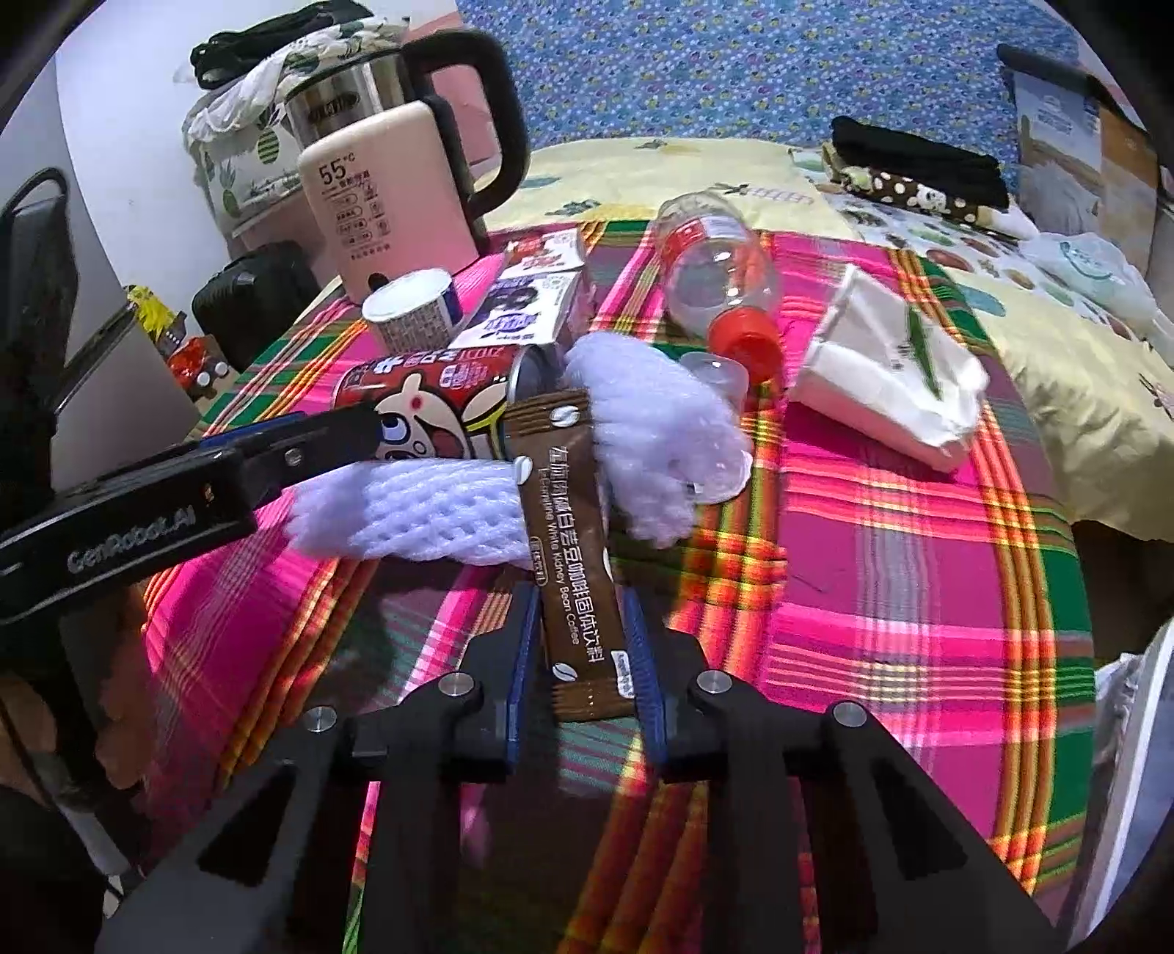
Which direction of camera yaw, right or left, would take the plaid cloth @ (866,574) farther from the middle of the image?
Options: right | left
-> left
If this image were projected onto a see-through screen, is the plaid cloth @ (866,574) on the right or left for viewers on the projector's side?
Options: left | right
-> right
